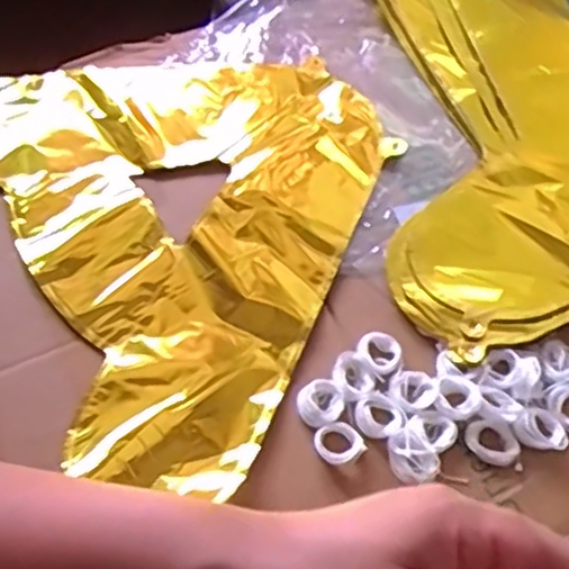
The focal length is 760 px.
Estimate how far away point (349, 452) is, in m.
0.44
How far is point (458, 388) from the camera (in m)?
0.45
